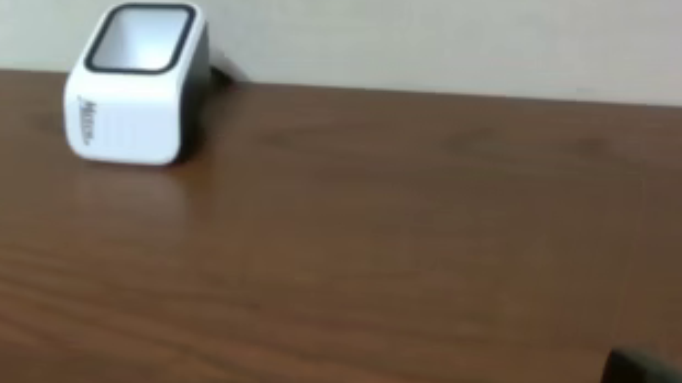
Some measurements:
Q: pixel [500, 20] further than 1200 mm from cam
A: no
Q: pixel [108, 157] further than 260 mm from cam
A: yes
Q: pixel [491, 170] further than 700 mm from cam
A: no
